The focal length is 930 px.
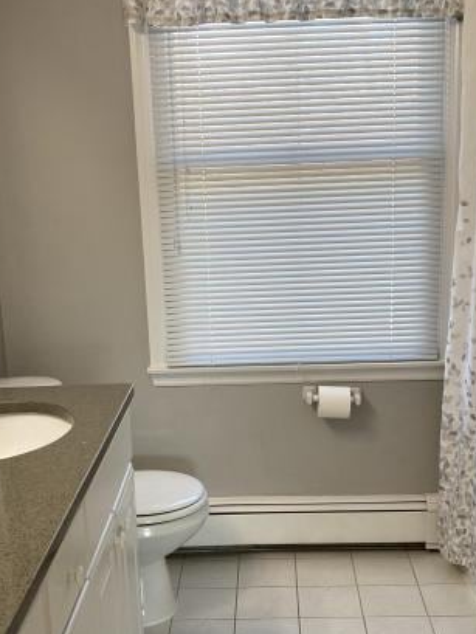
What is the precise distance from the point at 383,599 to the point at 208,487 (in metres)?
0.74

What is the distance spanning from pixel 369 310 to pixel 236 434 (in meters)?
0.65

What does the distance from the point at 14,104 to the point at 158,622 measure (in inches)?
69.0

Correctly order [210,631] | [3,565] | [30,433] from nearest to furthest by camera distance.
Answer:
[3,565]
[30,433]
[210,631]

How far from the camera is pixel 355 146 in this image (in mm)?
3155

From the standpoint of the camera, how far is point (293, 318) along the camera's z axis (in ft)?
10.7

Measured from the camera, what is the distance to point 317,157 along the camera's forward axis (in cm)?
316

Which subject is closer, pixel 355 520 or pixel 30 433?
pixel 30 433

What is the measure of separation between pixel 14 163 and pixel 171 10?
0.72m

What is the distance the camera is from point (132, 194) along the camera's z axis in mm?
3190

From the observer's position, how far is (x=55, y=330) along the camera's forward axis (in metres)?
3.26

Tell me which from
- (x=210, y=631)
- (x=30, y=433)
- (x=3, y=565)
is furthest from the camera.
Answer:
(x=210, y=631)

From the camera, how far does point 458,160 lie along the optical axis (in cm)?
311

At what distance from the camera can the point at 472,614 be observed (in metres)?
2.95

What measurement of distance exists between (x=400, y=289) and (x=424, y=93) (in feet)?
2.12

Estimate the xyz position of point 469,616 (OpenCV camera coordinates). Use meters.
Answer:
(0.74, 0.96, 2.94)

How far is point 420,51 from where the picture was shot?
10.2 feet

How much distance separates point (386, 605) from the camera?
9.91ft

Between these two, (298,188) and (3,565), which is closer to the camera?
(3,565)

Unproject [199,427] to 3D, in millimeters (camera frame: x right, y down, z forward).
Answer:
(-140, 397, 3338)

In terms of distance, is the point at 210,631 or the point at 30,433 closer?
the point at 30,433

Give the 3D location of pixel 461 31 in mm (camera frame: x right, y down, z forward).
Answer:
(705, -898, 3030)

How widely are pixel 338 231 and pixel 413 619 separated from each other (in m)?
1.30
